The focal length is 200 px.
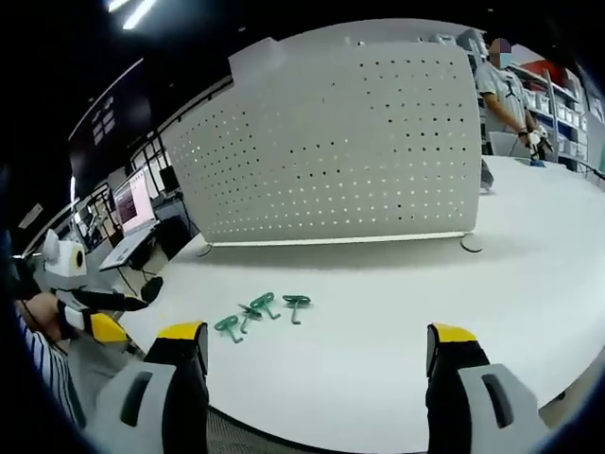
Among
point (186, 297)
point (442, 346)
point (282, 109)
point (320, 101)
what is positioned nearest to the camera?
point (442, 346)

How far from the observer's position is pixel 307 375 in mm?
196

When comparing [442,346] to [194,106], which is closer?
[442,346]

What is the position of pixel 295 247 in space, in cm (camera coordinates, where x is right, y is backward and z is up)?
(-4.3, -45.0, -3.5)

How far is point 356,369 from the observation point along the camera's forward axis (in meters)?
0.190

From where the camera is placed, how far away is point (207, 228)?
0.528 meters

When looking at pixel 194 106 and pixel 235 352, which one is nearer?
pixel 235 352

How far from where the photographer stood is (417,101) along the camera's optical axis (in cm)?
23.5

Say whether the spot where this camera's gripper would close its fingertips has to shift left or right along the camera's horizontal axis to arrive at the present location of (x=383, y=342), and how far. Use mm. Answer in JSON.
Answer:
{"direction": "right", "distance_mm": 74}

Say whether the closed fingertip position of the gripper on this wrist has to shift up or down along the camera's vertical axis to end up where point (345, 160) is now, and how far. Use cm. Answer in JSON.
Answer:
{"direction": "up", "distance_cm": 17.9}

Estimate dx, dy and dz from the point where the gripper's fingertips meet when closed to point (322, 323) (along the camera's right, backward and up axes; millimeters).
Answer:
(0, -134, -75)

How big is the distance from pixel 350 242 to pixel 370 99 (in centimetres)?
28.1

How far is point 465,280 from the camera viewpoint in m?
0.244

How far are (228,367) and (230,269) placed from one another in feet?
0.830

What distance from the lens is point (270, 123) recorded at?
1.053ft

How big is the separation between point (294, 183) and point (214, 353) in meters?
0.336

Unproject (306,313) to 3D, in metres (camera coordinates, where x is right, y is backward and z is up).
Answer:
(-0.012, -0.284, -0.123)

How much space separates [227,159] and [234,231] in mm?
194

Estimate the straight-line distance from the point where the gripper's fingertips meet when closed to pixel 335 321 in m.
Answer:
0.151

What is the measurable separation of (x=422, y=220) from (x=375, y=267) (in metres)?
0.130

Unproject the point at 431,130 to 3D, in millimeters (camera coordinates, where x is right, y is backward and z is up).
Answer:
(190, -253, 165)

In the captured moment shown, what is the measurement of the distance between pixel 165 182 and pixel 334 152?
118.71 inches

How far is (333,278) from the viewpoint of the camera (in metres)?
0.336

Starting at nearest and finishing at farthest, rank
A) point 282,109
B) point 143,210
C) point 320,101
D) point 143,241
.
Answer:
point 320,101 < point 282,109 < point 143,241 < point 143,210

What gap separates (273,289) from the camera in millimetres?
345

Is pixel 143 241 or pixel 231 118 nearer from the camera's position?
pixel 231 118

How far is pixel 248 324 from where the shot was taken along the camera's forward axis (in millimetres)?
284
